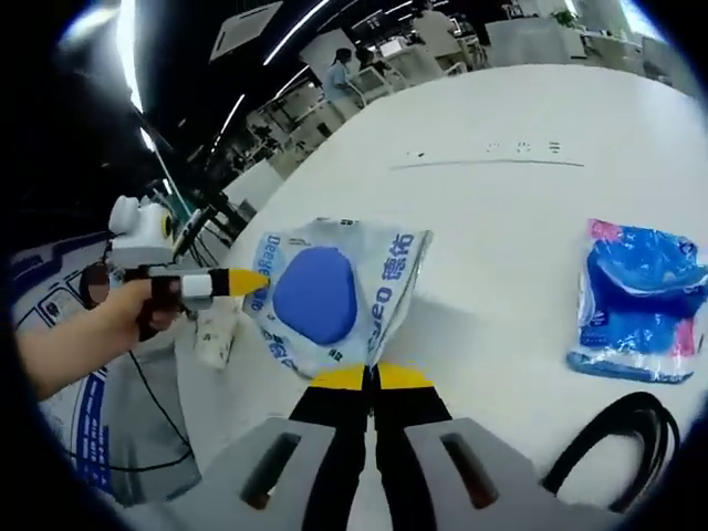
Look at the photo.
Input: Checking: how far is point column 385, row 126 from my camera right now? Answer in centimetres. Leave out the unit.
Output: 51.0
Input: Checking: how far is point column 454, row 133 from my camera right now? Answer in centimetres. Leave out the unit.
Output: 31.9
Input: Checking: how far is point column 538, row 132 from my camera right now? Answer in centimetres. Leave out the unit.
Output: 21.5
